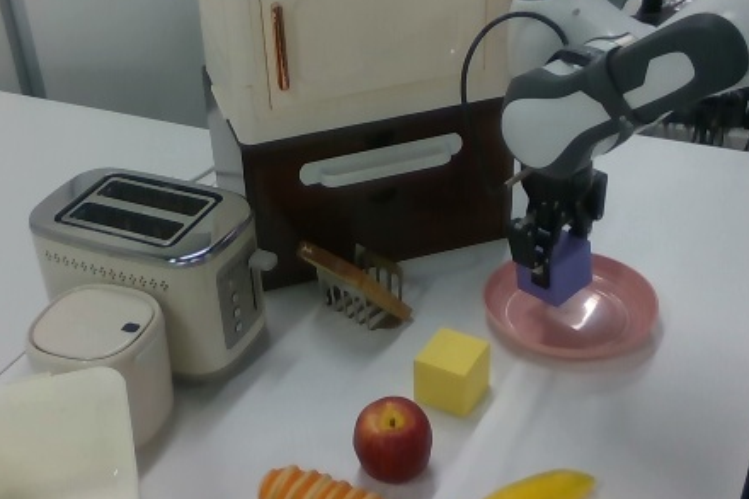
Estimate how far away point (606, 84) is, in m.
0.836
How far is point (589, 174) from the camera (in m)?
1.091
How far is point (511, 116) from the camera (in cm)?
92.5
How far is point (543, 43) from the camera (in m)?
0.986
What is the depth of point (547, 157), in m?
0.915
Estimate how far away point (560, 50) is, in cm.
98.6
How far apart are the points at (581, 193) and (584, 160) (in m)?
0.181
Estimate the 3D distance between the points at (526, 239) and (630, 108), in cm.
29.9
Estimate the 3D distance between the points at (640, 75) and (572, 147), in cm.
10.4
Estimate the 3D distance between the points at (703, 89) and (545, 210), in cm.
34.8
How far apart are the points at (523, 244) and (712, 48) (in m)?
0.392
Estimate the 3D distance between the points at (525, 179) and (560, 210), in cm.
5.2
